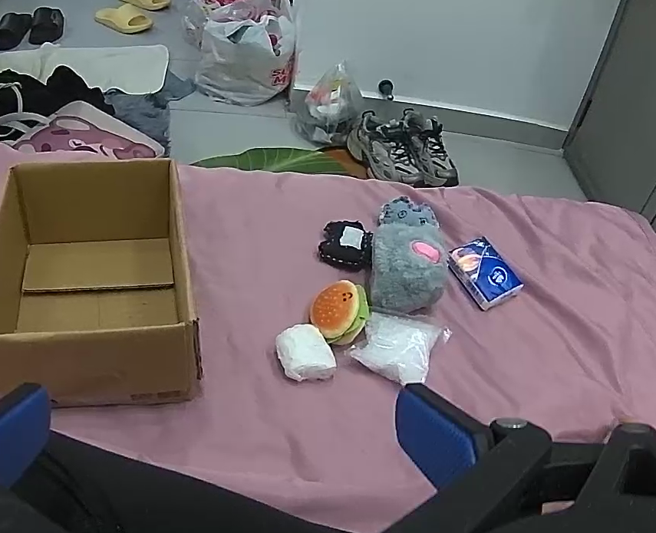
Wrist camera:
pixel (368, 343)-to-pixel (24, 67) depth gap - 1.024 m
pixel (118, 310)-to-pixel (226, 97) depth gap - 1.103 m
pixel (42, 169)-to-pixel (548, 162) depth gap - 1.261 m
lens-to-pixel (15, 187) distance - 0.465 m
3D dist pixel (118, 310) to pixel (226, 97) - 1.227 m
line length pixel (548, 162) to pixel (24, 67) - 1.683 m
